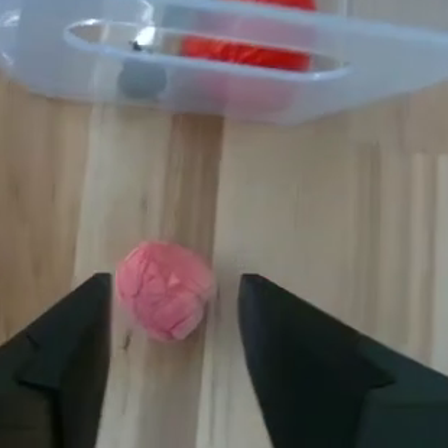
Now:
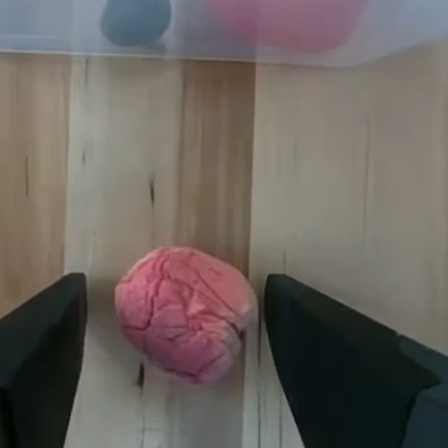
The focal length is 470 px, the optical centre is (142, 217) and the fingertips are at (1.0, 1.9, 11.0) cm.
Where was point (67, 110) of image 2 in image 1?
[86, 141]
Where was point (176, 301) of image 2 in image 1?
[159, 277]
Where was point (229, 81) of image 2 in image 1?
[203, 128]
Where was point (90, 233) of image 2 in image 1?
[97, 230]
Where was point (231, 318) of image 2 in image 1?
[197, 291]
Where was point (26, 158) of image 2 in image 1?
[54, 174]
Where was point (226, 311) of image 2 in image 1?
[194, 286]
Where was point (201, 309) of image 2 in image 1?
[177, 283]
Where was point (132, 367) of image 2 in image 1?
[122, 332]
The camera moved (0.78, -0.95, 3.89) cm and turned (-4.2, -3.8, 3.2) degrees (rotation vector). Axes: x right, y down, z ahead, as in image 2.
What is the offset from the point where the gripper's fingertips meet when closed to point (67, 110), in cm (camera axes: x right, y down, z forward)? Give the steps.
In image 1: (86, 141)
Lens distortion: small
Without the rotation = (86, 141) rotated by (4.2, 3.8, -3.2) degrees = (112, 108)
Disparity in x = 112 - 67 = 45 px
Pixels from centre = 112 - 142 = -30 px
Depth = (focal length * move right - pixels from centre * move ahead) / disparity = (470 * 0.78 - (-30) * 3.89) / 45 = (366.6 - (-116.7)) / 45 = 483.3 / 45 = 10.7 cm
Right of the camera = (x - centre x) * depth / focal length = (67 - 142) * 10.7 / 470 = -1.7 cm
Down from the camera = (y - centre y) * depth / focal length = (110 - 217) * 10.7 / 470 = -2.4 cm
Offset = (right, down, depth) - fingertips = (-1.7, -2.4, 10.7) - (1.0, 1.9, 11.0) = (-2.7, -4.3, -0.3) cm
Between the fingers? no
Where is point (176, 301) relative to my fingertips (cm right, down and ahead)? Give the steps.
In image 1: (159, 277)
Lens distortion: small
Without the rotation = (159, 277) rotated by (4.2, 3.8, -3.2) degrees = (192, 241)
Disparity in y = 241 - 301 = -60 px
Pixels from centre = 241 - 217 = 24 px
Depth = (focal length * move down - pixels from centre * move ahead) / disparity = (470 * (-0.95) - 24 * 3.89) / (-60) = (-446.5 - 93.36) / (-60) = -539.86 / (-60) = 9.0 cm
Right of the camera = (x - centre x) * depth / focal length = (176 - 142) * 9.0 / 470 = 0.7 cm
Down from the camera = (y - centre y) * depth / focal length = (301 - 217) * 9.0 / 470 = 1.6 cm
Offset = (right, down, depth) - fingertips = (0.7, 1.6, 9.0) - (1.0, 1.9, 11.0) = (-0.3, -0.3, -2.0) cm
Between the fingers? yes
